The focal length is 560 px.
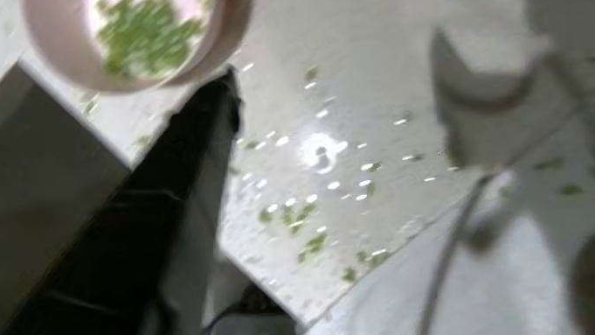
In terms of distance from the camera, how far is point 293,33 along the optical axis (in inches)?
13.90

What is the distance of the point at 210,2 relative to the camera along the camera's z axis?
357 mm

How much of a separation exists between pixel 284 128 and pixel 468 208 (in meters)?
0.126

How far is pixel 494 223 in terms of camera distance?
33.9cm

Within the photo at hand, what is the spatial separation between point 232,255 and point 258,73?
121 millimetres

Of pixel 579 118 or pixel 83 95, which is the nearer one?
pixel 579 118

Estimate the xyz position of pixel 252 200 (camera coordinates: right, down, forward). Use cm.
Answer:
(-2.7, 2.1, 37.6)

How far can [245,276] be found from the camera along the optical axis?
1.290 feet

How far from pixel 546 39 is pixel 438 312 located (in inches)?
7.15

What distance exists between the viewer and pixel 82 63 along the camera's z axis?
14.75 inches

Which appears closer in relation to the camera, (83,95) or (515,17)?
(515,17)

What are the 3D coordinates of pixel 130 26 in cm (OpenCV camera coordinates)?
(-10.6, -9.1, 37.6)

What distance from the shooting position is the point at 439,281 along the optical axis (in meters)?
0.352

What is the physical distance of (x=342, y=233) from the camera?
1.195ft

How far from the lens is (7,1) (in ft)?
1.289

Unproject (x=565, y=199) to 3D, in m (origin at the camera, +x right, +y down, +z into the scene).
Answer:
(0.163, 0.021, 0.326)

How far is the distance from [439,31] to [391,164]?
0.087 metres

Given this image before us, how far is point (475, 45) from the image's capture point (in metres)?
0.328

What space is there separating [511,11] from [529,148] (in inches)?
3.30
